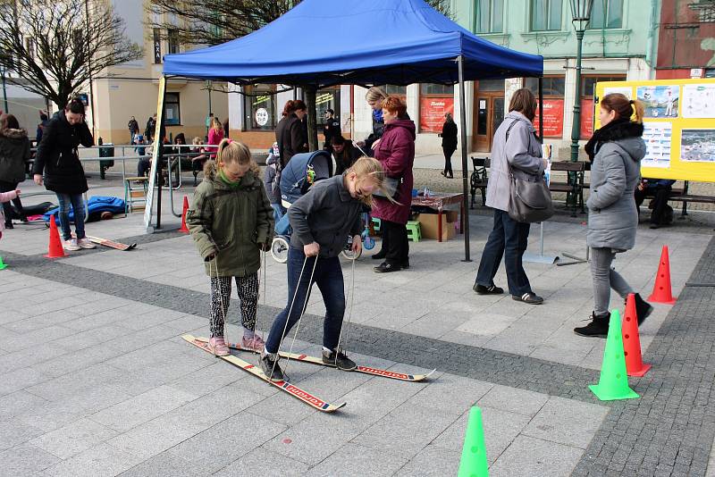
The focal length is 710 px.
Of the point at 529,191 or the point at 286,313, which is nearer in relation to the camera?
the point at 286,313

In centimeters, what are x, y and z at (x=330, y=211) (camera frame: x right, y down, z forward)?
(-18, -18, 457)

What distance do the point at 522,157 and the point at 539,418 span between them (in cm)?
291

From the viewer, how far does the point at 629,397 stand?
446 centimetres

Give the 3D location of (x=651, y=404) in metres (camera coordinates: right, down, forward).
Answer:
(1.82, 1.02, 4.37)

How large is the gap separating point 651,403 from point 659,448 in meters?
0.65

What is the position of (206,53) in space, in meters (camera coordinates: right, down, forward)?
(-2.13, -2.63, 10.02)

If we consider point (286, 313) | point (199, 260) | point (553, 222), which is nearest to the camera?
point (286, 313)

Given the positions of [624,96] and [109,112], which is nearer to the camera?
[624,96]

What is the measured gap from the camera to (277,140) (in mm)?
10195

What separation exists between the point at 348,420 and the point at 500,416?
2.98 ft

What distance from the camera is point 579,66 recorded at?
15.6 meters

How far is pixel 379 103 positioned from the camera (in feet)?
27.8

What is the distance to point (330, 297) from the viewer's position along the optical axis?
4820 millimetres

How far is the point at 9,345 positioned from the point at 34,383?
964 millimetres

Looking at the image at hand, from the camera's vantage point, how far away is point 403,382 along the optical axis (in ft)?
15.7

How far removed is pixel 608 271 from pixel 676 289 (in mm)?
2048

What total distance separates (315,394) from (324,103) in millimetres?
26341

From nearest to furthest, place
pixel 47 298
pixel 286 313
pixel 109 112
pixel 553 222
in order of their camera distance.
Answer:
pixel 286 313 → pixel 47 298 → pixel 553 222 → pixel 109 112

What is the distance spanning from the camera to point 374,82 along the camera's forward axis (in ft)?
42.1

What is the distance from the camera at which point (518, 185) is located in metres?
6.50

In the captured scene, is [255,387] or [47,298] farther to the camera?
[47,298]

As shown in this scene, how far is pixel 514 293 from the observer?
265 inches
